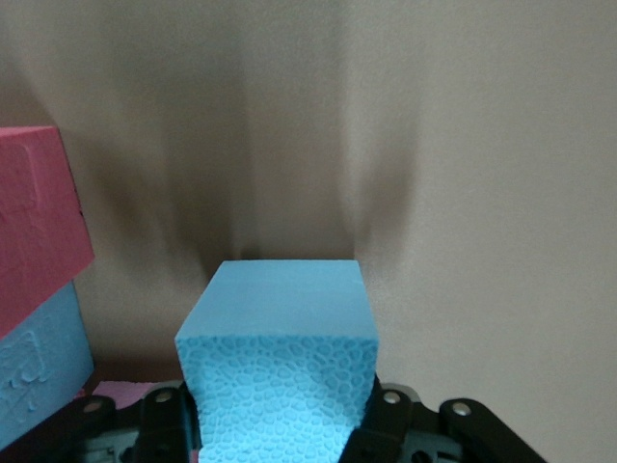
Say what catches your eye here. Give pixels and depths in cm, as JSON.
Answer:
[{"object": "light blue block", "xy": [280, 362], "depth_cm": 11.3}]

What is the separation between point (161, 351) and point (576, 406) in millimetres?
223

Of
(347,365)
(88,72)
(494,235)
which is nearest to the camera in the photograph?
(347,365)

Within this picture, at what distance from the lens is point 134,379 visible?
0.638 feet

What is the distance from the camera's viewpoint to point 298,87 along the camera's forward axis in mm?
141

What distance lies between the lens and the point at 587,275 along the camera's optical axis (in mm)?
172

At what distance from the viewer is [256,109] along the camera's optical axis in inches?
5.68

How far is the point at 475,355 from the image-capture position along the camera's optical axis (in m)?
0.19

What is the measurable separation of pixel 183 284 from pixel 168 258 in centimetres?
1.4

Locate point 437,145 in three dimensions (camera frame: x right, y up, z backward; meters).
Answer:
(0.051, 0.036, -0.150)

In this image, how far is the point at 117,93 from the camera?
5.57 inches

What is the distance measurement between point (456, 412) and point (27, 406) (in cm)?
16.0

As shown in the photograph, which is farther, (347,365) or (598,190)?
(598,190)

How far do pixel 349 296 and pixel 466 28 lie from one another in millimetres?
105

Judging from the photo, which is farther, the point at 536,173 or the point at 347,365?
the point at 536,173

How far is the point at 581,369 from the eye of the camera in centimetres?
19.3

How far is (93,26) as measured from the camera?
13.3 centimetres

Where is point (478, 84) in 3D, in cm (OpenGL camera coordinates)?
(6.4, 5.8, -14.1)
